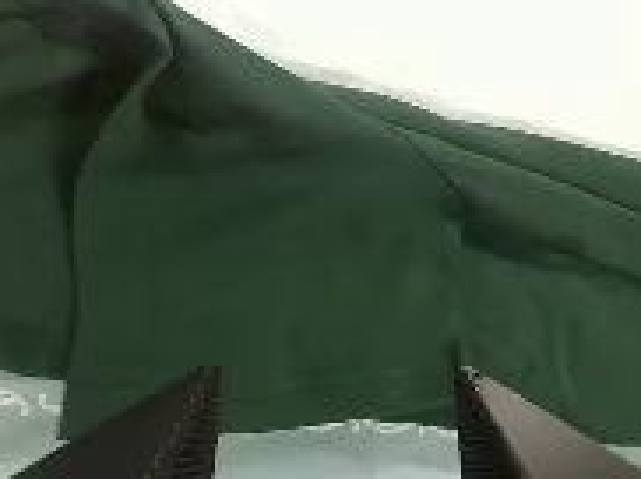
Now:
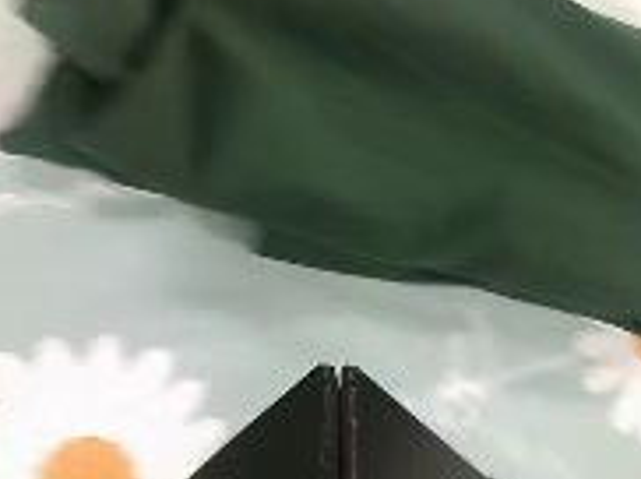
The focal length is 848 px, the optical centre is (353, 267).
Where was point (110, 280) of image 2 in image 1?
out of view
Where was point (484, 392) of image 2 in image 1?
out of view
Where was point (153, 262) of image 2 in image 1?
out of view
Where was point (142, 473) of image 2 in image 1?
out of view
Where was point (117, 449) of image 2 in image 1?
out of view
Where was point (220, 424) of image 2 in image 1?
out of view
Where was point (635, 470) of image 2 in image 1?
out of view
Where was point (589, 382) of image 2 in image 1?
out of view
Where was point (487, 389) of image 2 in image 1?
out of view
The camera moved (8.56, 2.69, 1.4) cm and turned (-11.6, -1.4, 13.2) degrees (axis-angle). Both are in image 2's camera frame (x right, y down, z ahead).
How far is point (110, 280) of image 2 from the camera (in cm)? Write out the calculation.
Same point in image 1: out of view, so can't triangulate
Estimated depth ~ 34.7 cm
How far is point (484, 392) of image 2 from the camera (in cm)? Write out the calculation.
Same point in image 1: out of view, so can't triangulate
Estimated depth ~ 42.0 cm
